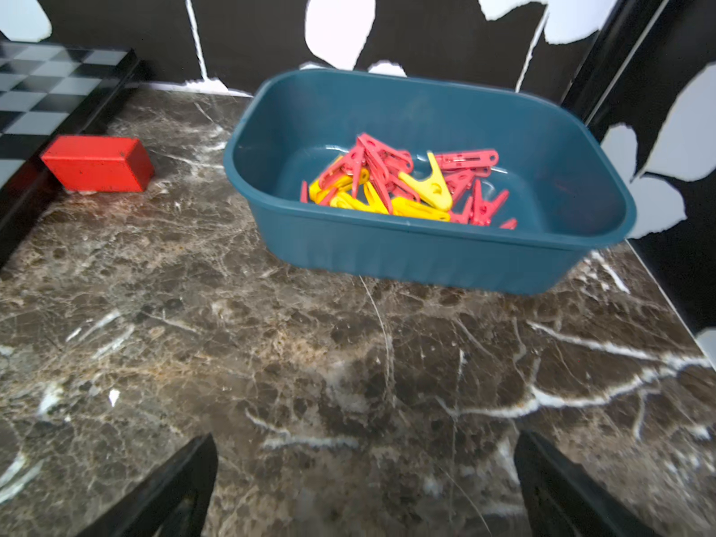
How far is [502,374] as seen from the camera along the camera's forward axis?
0.596ft

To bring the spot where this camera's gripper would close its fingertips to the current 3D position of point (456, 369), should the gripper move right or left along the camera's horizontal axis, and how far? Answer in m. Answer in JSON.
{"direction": "right", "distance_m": 0.058}

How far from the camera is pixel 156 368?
16.9 centimetres

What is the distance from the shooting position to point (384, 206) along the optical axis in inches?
9.80

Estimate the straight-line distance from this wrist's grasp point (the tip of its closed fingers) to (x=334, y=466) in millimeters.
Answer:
67

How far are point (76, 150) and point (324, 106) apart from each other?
19.2 cm

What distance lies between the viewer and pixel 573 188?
0.752 feet

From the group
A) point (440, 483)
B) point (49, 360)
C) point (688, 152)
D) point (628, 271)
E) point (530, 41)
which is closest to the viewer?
point (440, 483)

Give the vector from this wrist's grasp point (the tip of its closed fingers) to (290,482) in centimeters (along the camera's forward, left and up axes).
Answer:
(4.9, 3.4, -4.3)

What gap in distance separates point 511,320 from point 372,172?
15.7 cm

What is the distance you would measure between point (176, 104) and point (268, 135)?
6.83 inches

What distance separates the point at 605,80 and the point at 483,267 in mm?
344

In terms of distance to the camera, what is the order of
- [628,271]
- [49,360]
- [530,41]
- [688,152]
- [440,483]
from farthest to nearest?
[530,41]
[688,152]
[628,271]
[49,360]
[440,483]

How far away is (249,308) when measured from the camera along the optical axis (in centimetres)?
19.5

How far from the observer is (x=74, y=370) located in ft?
0.54

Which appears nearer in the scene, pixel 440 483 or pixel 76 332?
pixel 440 483

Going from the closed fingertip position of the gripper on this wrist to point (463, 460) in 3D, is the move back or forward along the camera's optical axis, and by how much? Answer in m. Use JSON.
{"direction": "forward", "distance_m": 0.059}

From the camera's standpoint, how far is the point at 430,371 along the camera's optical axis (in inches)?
7.08

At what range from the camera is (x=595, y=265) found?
0.794 feet

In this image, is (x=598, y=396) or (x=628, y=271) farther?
(x=628, y=271)

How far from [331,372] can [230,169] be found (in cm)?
12.3

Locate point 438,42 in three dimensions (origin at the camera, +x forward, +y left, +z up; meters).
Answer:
(0.353, -0.094, 0.243)

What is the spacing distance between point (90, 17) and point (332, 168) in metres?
0.34

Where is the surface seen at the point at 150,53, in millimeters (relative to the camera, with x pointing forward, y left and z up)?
(366, 246, 237)

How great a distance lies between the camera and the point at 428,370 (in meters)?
0.18

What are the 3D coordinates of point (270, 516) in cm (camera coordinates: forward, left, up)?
(13.5, 3.9, -10.5)

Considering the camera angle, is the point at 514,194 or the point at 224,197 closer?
the point at 224,197
